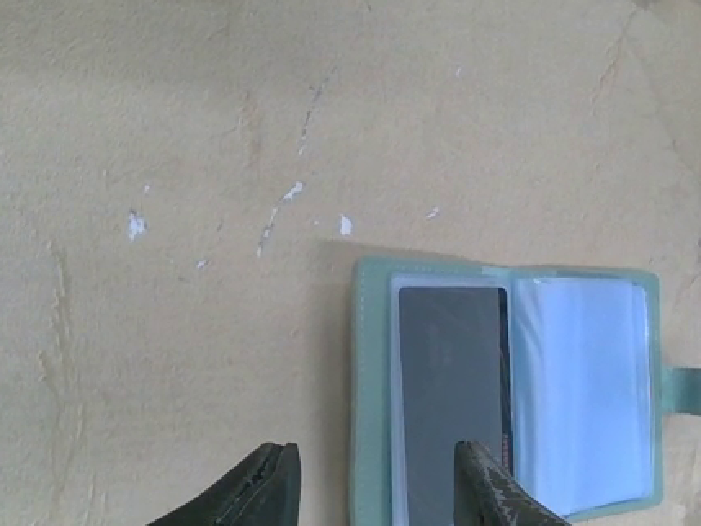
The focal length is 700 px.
If the gripper were to line up with the grey-green folding card holder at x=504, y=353, would it shift left or right?
Answer: right
What's the approach distance from the fingertips to the grey-green folding card holder? Measure in cm. Just the number.
Answer: 9.6
